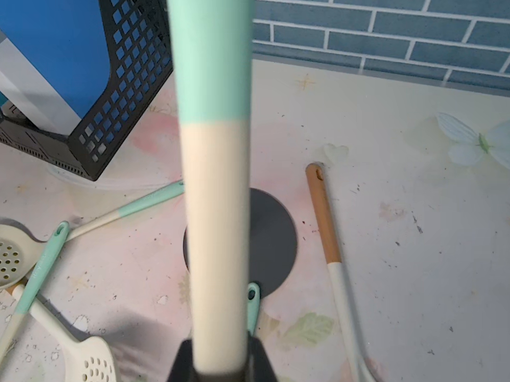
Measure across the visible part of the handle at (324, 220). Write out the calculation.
Actual size ≈ 12.0 cm
Endpoints: (312, 163), (333, 262)
Size in pixels = √((333 − 312)² + (262 − 163)²) = 101 px
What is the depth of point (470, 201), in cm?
43.3
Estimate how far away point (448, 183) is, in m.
0.45
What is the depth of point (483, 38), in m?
0.47
